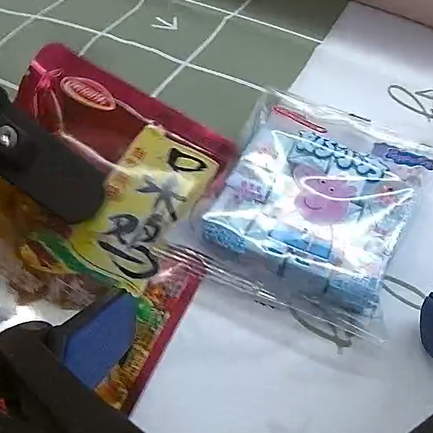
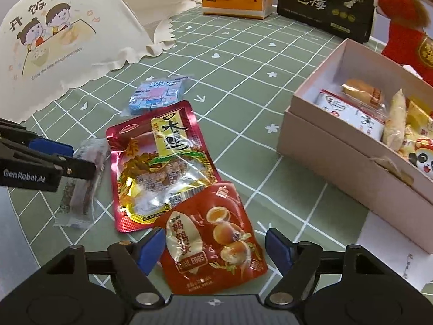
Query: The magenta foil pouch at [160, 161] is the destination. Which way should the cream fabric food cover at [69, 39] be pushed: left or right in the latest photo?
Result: right
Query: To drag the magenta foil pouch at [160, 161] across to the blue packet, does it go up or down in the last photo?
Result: up
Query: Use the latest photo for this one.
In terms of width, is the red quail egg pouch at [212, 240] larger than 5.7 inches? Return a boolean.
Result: false
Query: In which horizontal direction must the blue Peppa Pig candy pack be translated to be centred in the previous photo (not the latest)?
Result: left
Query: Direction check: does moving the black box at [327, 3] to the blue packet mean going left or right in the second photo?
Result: left
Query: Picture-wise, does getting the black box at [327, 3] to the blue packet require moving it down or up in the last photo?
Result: down
